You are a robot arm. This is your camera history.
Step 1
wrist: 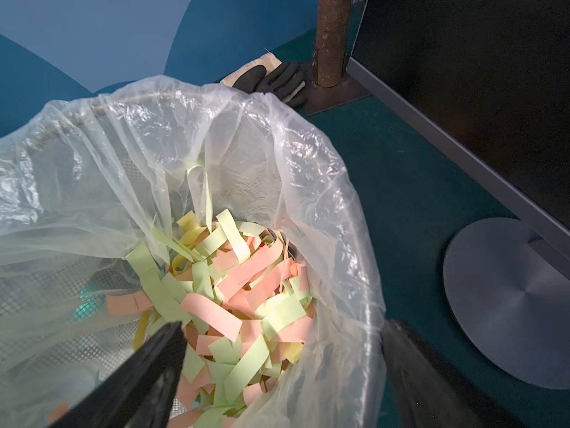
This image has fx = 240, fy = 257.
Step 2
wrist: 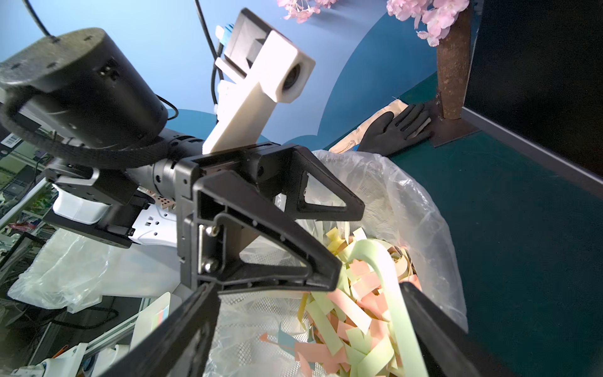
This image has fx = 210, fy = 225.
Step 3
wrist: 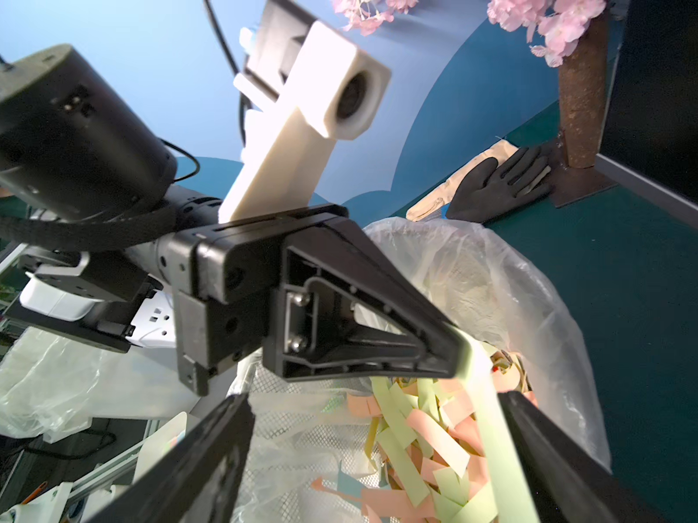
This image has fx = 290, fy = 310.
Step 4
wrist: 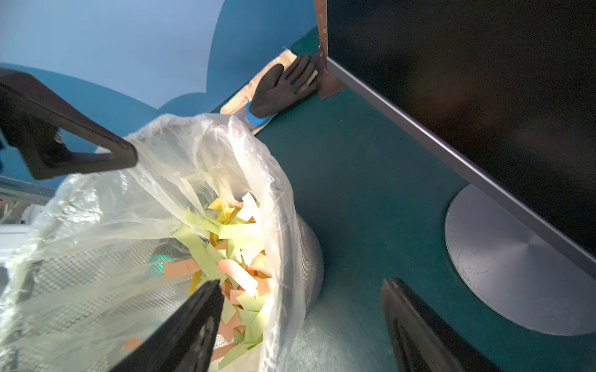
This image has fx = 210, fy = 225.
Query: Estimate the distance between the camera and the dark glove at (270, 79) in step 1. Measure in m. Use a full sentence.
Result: The photo places the dark glove at (270, 79) in step 1 at a depth of 0.50 meters.
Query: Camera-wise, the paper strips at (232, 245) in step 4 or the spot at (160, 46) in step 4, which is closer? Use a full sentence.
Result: Of the paper strips at (232, 245) in step 4 and the spot at (160, 46) in step 4, the shallower in depth is the paper strips at (232, 245) in step 4.
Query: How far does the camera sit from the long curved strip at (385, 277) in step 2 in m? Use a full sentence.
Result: From where the picture was taken, the long curved strip at (385, 277) in step 2 is about 0.10 meters away.
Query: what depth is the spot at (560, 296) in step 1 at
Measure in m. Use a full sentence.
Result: Seen from the camera, the spot at (560, 296) in step 1 lies at a depth of 0.33 meters.
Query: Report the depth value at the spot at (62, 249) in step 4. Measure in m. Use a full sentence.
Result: The estimated depth of the spot at (62, 249) in step 4 from the camera is 0.19 meters.
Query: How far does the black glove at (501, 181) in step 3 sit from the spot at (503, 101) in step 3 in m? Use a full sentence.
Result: A string stretched from the spot at (503, 101) in step 3 to the black glove at (501, 181) in step 3 would measure 0.18 meters.
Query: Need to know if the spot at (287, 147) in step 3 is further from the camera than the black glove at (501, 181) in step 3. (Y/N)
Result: N
